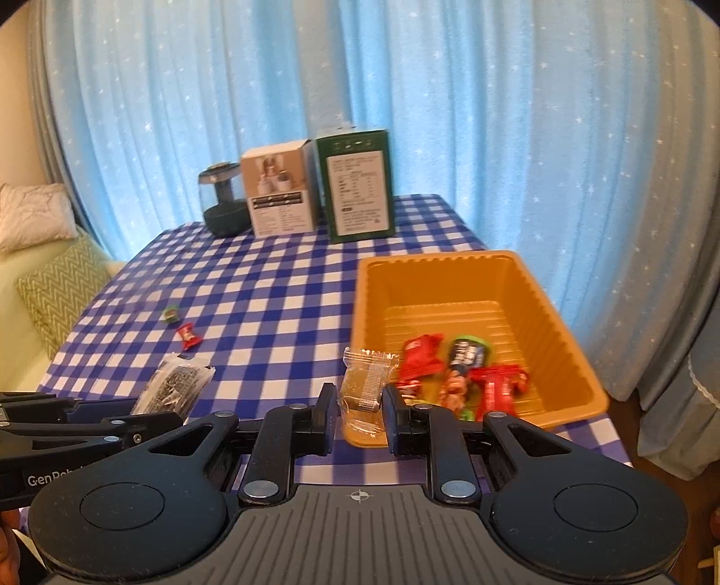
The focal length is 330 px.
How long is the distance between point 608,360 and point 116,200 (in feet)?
7.07

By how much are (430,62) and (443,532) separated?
87.6 centimetres

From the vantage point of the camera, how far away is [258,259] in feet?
2.03

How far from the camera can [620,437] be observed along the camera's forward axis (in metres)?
0.94

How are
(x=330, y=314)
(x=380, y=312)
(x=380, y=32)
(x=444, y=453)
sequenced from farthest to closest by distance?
1. (x=380, y=32)
2. (x=330, y=314)
3. (x=380, y=312)
4. (x=444, y=453)

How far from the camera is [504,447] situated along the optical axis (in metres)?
0.07

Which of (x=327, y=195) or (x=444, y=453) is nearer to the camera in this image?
(x=444, y=453)

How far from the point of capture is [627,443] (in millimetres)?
909

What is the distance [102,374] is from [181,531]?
1.665ft

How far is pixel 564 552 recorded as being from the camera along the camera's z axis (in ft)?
0.12

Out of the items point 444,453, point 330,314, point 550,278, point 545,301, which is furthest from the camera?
point 550,278

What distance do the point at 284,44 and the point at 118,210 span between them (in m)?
1.01

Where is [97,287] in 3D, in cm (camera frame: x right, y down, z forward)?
(-108.4, -9.8, 109.3)

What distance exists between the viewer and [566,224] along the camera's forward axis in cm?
79.2

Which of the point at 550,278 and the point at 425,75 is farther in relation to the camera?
the point at 550,278

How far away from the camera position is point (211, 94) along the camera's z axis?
79.9cm

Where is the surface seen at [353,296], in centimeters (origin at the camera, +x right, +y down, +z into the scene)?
(-0.7, -2.1, 49.2)

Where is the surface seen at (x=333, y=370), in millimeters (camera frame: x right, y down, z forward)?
(-28, 67, 380)

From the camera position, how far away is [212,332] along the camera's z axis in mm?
457

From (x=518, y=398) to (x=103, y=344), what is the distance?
617 mm

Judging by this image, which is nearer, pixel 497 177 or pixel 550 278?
pixel 497 177

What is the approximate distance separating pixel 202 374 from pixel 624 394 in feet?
4.78

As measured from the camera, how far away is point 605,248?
2.777 feet
